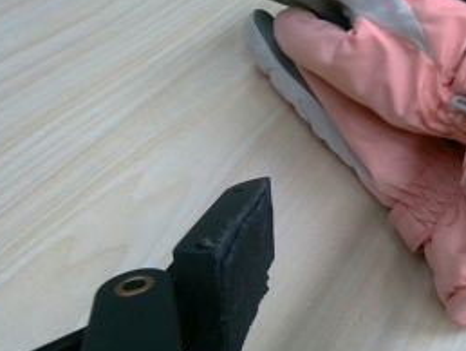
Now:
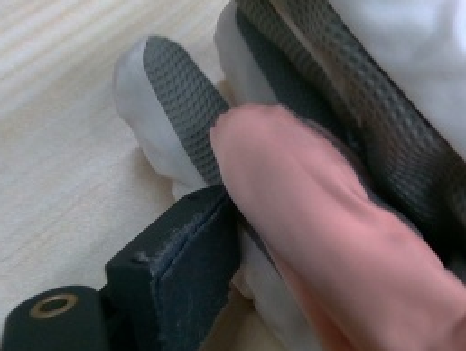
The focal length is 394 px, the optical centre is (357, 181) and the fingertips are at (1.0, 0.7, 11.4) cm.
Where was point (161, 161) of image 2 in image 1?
[263, 63]
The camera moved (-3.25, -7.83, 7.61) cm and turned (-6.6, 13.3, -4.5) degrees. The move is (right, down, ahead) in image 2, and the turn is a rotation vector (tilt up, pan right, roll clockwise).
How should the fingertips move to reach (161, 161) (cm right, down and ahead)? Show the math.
Match in image 1: (263, 63)
Lens distortion: small
Corrected for the turn = (263, 63) rotated by (6.6, -13.3, 4.5) degrees = (165, -14)
Disparity in y = -14 - 161 = -175 px
Pixels from centre = -14 - 181 = -195 px
Depth = (focal length * move down - pixels from centre * move ahead) / disparity = (394 * (-7.83) - (-195) * 7.61) / (-175) = (-3085.02 - (-1483.95)) / (-175) = -1601.07 / (-175) = 9.1 cm
Right of the camera = (x - centre x) * depth / focal length = (161 - 357) * 9.1 / 394 = -4.5 cm
Down from the camera = (y - centre y) * depth / focal length = (161 - 181) * 9.1 / 394 = -0.5 cm
Offset = (right, down, depth) - fingertips = (-4.5, -0.5, 9.1) - (1.0, 0.7, 11.4) = (-5.5, -1.2, -2.3) cm
Between the fingers? no
